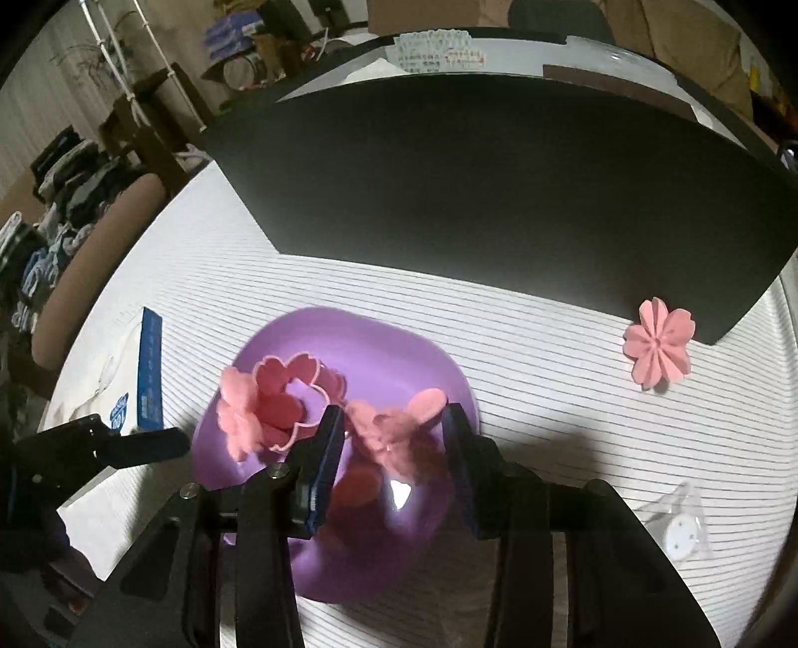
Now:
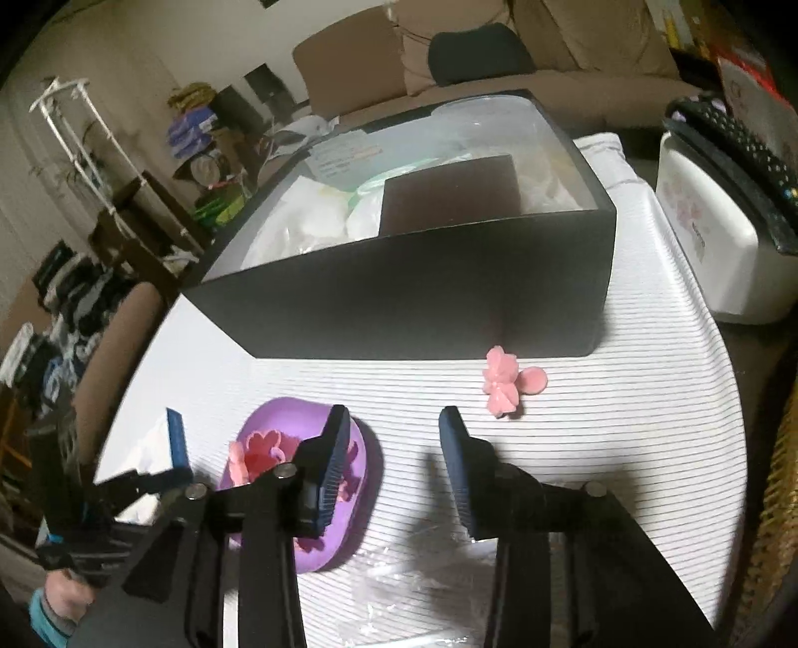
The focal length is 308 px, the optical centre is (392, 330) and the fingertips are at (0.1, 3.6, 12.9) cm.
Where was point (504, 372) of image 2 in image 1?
[674, 331]
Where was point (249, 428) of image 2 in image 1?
[258, 350]
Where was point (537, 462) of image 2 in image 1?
[678, 451]
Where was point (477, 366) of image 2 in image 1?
[612, 323]
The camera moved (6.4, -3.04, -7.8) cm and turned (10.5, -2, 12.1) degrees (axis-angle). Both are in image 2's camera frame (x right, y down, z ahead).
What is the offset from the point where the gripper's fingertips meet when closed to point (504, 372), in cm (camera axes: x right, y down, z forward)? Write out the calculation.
Same point in image 1: (674, 331)
Lens distortion: too large to triangulate
Estimated depth: about 17.1 cm
Right of the camera: about 6.6 cm
Down from the camera: about 2.4 cm
From the fingertips = (right, down, depth) - fingertips = (6.6, 2.4, 17.1) - (0.1, 3.6, 12.9) = (6.5, -1.2, 4.2) cm
If I closed now, would that point be between the fingertips? no
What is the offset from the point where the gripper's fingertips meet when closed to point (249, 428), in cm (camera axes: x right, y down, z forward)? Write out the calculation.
Same point in image 1: (258, 350)
Lens distortion: too large to triangulate
Estimated depth: about 23.7 cm
Right of the camera: about -12.5 cm
Down from the camera: about 8.5 cm
From the fingertips = (right, down, depth) - fingertips = (-12.5, 8.5, 23.7) - (0.1, 3.6, 12.9) = (-12.6, 4.9, 10.8) cm
If I closed now, would that point be between the fingertips? no
